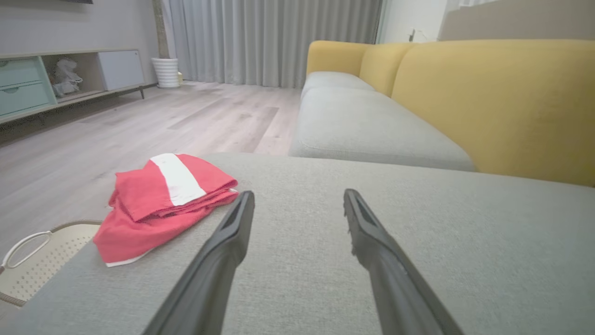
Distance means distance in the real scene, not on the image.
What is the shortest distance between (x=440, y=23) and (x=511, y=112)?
140.1 cm

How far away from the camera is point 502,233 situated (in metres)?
0.305

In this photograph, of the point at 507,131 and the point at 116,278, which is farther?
the point at 507,131

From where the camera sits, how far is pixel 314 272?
247 millimetres

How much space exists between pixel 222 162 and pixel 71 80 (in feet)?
7.733

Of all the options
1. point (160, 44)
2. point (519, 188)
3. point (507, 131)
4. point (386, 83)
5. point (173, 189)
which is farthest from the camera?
point (160, 44)

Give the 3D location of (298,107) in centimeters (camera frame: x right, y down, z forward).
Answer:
(0.7, -78.5, 253.0)

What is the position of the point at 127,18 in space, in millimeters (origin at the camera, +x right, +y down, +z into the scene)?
(-1950, -1823, 2475)

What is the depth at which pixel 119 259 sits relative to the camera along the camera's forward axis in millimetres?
248

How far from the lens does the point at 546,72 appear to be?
0.531 m

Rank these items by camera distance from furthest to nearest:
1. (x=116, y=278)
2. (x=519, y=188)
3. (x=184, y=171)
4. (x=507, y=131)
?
(x=507, y=131) > (x=519, y=188) > (x=184, y=171) > (x=116, y=278)

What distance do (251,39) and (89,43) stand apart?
80.78 inches

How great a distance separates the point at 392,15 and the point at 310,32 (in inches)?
47.42

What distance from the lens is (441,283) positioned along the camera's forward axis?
23.9 cm

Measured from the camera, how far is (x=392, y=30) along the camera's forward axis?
8.506ft

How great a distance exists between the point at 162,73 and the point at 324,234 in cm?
355.1

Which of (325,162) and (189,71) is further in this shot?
(189,71)

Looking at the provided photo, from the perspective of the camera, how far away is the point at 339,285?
235 mm

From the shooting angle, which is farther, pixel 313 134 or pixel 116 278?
pixel 313 134

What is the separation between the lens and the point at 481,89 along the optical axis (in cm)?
73.6

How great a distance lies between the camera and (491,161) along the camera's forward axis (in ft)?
2.207

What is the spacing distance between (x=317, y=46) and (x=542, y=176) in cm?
263.4

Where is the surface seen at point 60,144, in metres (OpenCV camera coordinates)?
(-1.499, -0.206, 1.360)
